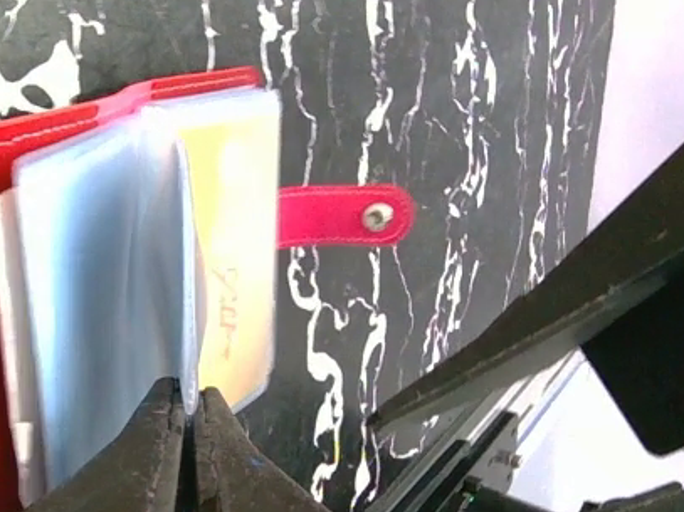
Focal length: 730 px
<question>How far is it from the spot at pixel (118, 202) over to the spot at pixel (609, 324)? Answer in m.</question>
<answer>0.149</answer>
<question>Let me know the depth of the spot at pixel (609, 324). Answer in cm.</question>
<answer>22.5</answer>
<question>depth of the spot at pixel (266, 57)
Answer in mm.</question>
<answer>241</answer>
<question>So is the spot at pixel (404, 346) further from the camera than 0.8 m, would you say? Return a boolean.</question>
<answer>False</answer>
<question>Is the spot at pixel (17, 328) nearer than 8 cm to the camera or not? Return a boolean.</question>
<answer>False</answer>
